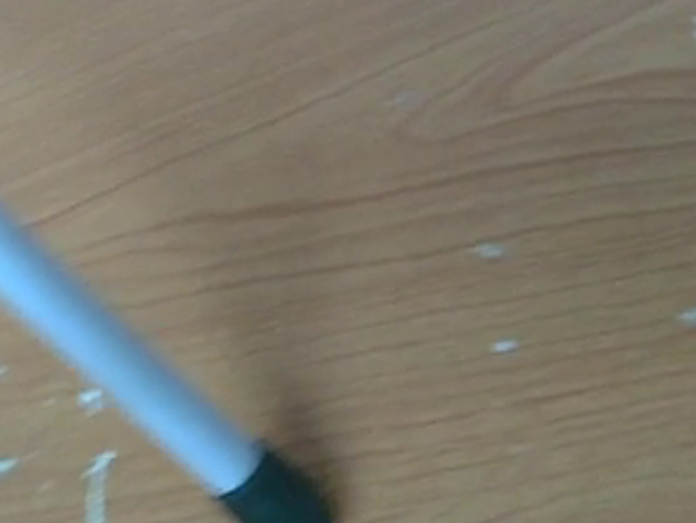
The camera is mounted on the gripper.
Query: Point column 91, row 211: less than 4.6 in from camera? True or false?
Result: False
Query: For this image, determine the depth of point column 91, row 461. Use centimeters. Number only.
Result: 27
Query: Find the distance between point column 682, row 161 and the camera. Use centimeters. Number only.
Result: 23
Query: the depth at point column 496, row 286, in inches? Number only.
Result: 9
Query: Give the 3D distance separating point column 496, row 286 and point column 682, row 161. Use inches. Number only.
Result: 2
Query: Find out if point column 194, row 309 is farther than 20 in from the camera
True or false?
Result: False
